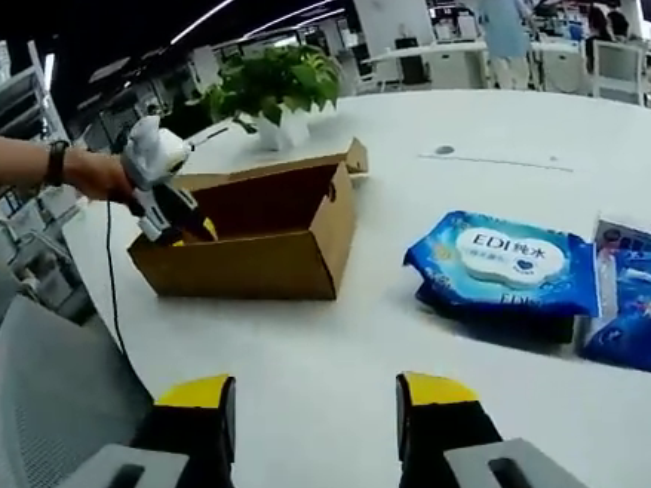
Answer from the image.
Which one's further back, the shoe box @ (261, 255) or the wet wipes @ (499, 261)? Tell me briefly.
The shoe box is further away.
From where this photo was taken, how far away is the table @ (328, 335)? Give it in centimetres. A rough figure will do. Tell me briefly.
It's about 29 centimetres away.
Is the spot at (196, 322) less than 14 centimetres away from where the picture was taken?
no
